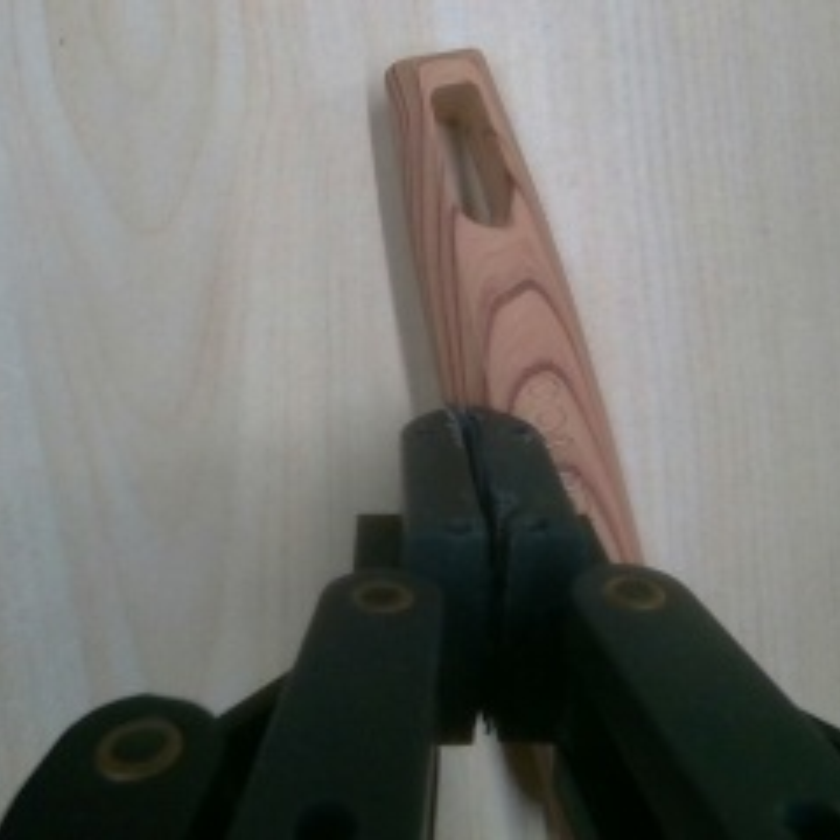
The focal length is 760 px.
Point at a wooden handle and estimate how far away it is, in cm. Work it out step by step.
Location: (502, 264)
Endpoints: (431, 334), (573, 294)
Size in pixels = √((573 - 431)² + (334 - 294)²) = 148 px
Actual size ≈ 2.1 cm
Distance from the camera = focal length × actual size / size in pixels = 760 × 2.1 / 148 = 10.8 cm
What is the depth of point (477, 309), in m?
0.107
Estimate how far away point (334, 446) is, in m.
0.124
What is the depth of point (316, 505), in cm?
12.3
